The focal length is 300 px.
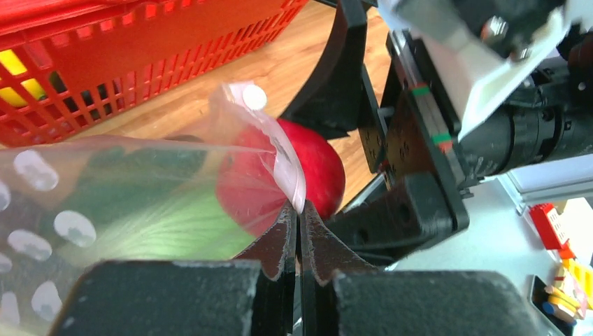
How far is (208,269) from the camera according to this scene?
0.112 ft

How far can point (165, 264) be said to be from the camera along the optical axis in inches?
1.34

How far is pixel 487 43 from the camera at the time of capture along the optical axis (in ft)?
0.277

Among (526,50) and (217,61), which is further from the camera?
(217,61)

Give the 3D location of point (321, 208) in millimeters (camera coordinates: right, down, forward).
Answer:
(11, 21, 170)

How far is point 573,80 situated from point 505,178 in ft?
2.254

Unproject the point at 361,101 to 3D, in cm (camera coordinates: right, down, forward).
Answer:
(3.8, -4.5, 19.3)

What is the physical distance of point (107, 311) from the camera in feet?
0.101

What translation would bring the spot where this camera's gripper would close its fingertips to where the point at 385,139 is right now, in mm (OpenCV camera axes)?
(46, -34, 11)

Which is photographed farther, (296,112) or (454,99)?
(296,112)

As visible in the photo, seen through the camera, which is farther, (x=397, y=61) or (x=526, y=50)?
(x=397, y=61)

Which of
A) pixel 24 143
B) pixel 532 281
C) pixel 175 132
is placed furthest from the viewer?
pixel 532 281

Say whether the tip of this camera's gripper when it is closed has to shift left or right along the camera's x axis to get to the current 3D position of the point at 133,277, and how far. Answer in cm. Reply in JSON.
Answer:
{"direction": "left", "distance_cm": 1.7}

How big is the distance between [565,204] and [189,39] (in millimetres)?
936

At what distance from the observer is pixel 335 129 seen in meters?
0.216

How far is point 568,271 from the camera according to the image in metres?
0.707

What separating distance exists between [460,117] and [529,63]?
30 millimetres

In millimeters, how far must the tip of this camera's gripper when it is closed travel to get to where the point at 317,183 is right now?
26

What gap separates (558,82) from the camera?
139 millimetres

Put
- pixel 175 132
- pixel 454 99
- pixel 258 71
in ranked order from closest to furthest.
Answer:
pixel 454 99 < pixel 175 132 < pixel 258 71

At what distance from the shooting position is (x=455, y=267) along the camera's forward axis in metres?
0.564

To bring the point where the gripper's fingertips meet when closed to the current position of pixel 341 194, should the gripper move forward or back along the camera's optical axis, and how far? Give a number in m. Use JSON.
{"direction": "forward", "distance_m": 0.031}

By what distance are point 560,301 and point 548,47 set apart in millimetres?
789

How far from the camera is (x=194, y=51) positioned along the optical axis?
33.8 centimetres

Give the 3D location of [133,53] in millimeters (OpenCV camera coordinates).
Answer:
(-148, -103, 263)

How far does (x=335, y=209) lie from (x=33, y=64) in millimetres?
218

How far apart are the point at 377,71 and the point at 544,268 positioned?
1.953 feet
